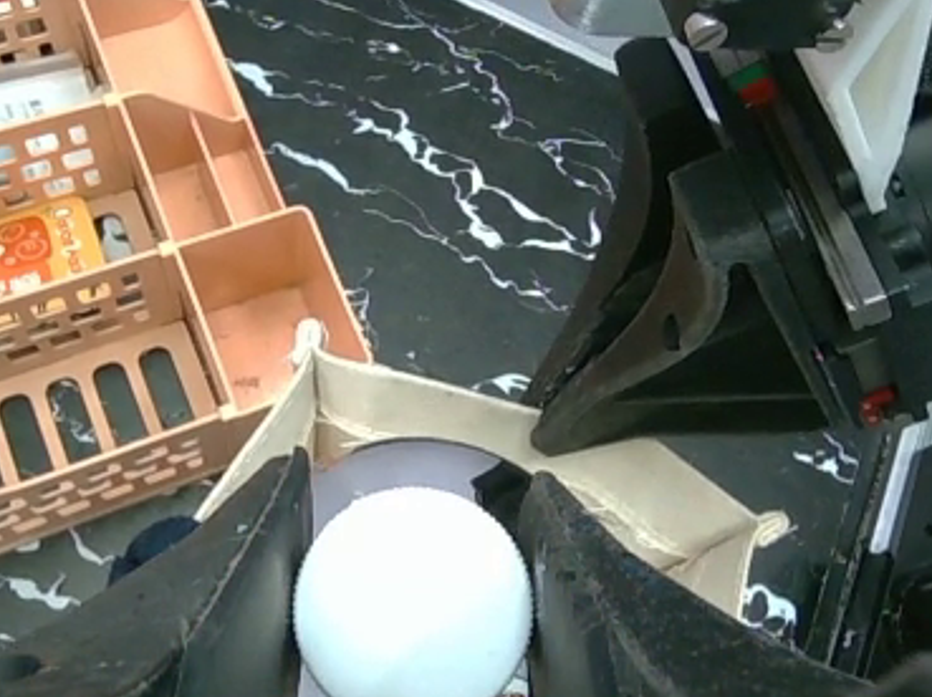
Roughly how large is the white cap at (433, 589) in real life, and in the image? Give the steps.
Actual size ≈ 2.9 cm
Edge pixels: (328, 695), (498, 525)
Apparent size = √((498 - 328)² + (695 - 525)²) = 240 px
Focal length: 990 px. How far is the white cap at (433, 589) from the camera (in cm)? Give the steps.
Depth = focal length × actual size / apparent size = 990 × 2.9 / 240 = 12.0 cm
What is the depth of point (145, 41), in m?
0.538
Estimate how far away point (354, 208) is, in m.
0.554
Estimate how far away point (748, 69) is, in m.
0.178
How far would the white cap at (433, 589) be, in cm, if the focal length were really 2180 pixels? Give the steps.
Depth = focal length × actual size / apparent size = 2180 × 2.9 / 240 = 26.3 cm
